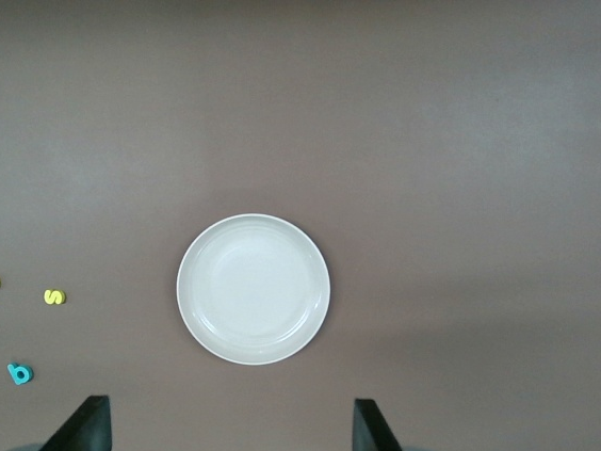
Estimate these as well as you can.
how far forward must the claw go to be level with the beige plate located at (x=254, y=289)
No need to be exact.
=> About 39 cm along the axis.
